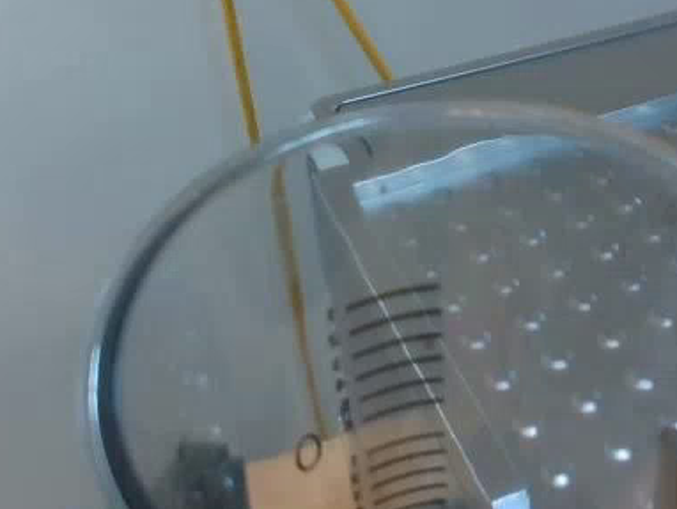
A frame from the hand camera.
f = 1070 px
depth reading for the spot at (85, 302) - 112.8 cm
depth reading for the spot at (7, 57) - 98.6 cm
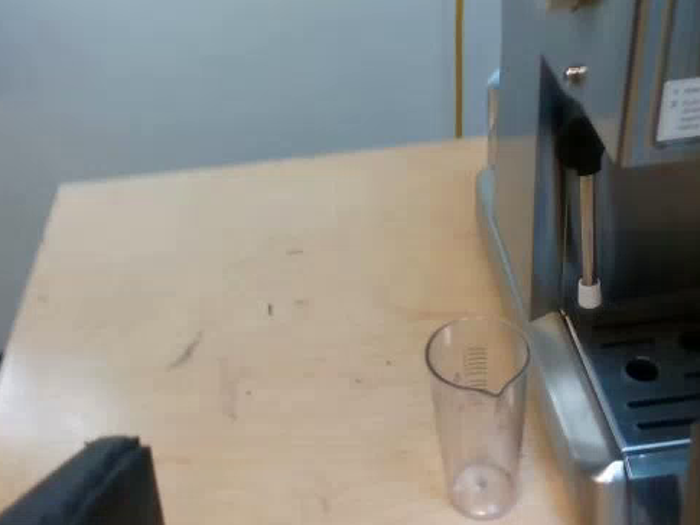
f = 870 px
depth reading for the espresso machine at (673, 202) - 48.3 cm
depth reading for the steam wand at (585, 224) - 46.4 cm
